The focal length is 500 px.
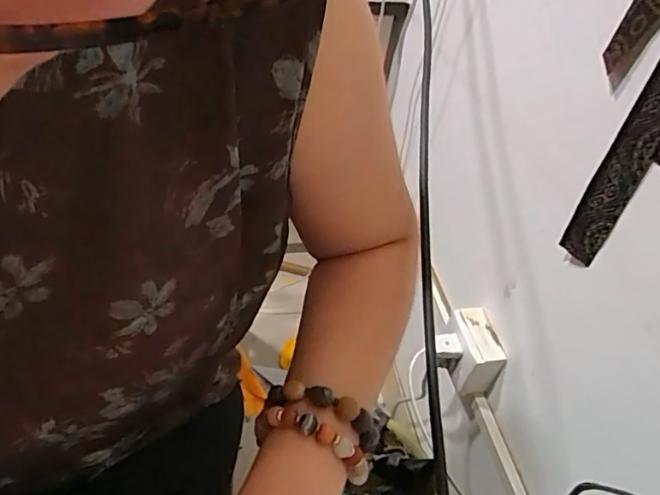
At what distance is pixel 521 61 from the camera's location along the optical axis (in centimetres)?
63.2

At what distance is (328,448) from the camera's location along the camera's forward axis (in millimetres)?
302

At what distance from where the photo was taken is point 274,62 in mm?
223

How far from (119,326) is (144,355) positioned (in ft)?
0.08

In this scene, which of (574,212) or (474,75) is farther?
(474,75)

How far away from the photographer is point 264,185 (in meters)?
0.26

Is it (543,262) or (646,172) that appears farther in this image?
(543,262)

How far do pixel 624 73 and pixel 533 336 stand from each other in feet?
1.00

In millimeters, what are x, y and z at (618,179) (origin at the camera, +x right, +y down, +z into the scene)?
(259, -65, 487)

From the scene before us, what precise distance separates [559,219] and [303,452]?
0.40 meters

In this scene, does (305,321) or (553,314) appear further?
(553,314)

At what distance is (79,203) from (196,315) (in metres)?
0.09

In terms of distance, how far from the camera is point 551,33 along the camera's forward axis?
58.0cm

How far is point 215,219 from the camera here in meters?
0.24

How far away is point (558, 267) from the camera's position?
0.57m

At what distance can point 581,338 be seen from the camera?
537mm

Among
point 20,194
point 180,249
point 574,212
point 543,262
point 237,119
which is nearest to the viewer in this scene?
point 20,194

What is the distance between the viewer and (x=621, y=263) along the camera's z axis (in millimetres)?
490

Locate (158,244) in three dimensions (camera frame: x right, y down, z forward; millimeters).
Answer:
(-82, -2, 229)

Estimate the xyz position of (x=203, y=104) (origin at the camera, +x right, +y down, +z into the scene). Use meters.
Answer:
(-0.055, -0.062, 0.206)

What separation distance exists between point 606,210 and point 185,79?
17.34 inches

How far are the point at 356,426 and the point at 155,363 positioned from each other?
0.14 meters

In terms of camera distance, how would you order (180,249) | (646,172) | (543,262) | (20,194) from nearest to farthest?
1. (20,194)
2. (180,249)
3. (646,172)
4. (543,262)
